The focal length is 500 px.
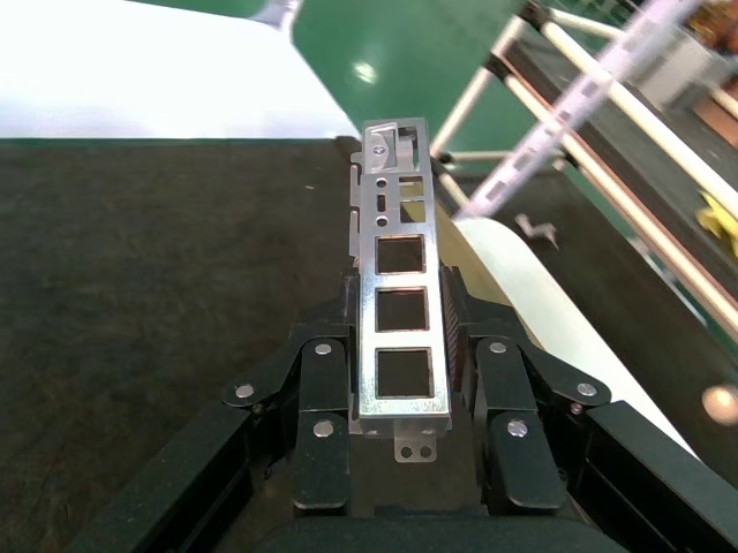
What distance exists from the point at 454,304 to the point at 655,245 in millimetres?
853

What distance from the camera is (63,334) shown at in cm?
23.5

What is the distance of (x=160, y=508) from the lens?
79 millimetres

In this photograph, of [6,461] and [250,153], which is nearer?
[6,461]

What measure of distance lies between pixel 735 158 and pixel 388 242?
1.39 meters

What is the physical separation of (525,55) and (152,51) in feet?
2.34

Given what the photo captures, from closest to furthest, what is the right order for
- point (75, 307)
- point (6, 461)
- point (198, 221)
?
point (6, 461) → point (75, 307) → point (198, 221)

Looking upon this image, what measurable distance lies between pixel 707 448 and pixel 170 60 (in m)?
1.25

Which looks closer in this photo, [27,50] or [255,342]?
[255,342]

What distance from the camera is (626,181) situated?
861mm

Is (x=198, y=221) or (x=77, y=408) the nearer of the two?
(x=77, y=408)

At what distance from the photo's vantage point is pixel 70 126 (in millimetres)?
441

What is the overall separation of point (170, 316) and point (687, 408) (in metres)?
1.23

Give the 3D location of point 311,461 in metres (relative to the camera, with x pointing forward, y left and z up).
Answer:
(0.088, 0.010, -0.033)

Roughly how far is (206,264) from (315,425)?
221mm

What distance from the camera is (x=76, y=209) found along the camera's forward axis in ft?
0.92

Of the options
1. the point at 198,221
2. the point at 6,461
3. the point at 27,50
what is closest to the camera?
the point at 6,461

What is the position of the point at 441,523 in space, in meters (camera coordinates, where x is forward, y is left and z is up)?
(0.071, -0.010, -0.035)

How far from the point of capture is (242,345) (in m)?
0.28

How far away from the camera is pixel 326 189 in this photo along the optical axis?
386mm

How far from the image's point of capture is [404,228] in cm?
17.0

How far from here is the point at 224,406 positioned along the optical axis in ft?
0.34

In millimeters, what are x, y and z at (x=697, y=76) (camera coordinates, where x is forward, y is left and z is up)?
(1127, -742, 453)
